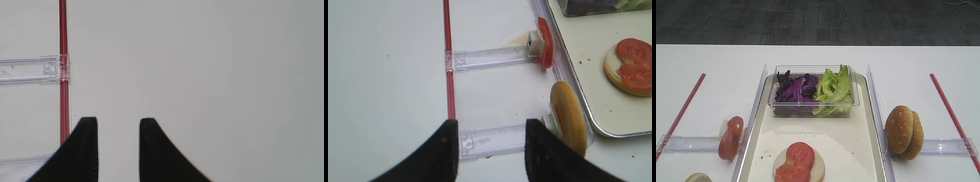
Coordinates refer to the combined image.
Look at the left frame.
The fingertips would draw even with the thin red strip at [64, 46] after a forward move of 30 cm.
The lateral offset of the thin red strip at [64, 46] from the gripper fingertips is 7 cm to the left.
